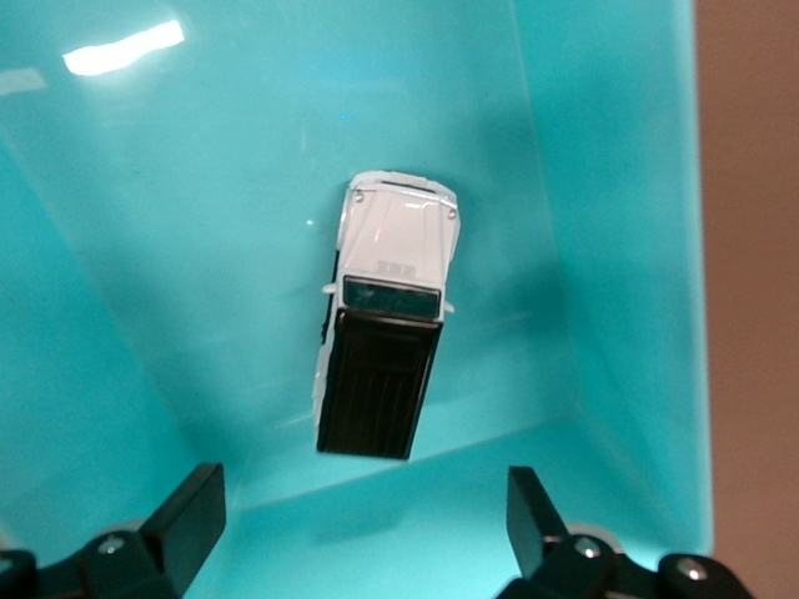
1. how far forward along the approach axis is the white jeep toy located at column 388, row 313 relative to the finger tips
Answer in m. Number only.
0.036
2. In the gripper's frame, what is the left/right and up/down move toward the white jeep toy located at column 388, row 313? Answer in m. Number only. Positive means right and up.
0.006, 0.051
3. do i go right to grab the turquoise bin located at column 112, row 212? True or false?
false
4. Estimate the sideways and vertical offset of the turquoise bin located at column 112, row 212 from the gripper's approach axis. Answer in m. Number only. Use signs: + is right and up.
-0.119, 0.093
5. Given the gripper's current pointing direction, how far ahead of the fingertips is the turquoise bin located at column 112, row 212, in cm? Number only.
6.5
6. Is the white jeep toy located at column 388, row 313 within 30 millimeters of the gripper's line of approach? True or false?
false
